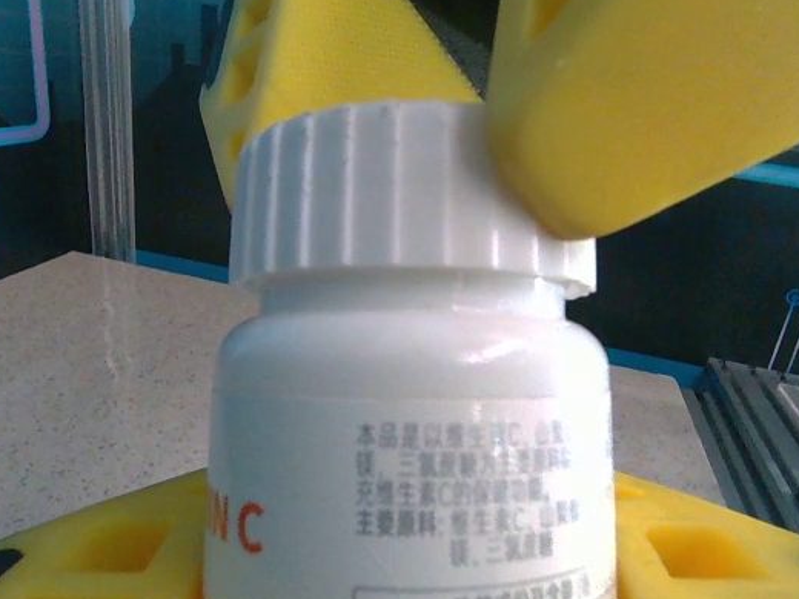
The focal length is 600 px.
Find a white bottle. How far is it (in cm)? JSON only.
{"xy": [411, 490], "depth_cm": 4.8}
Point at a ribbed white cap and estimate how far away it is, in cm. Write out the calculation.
Position in the image: (387, 183)
Opposite edges: (413, 267), (420, 101)
Apparent size = sqrt((420 - 413)^2 + (267 - 101)^2) = 166 px
Physical size ≈ 1.5 cm
Distance = focal length * physical size / apparent size = 600 * 1.5 / 166 = 5.4 cm
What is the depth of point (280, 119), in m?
0.09
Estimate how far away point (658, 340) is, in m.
0.65
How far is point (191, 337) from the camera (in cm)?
56.5
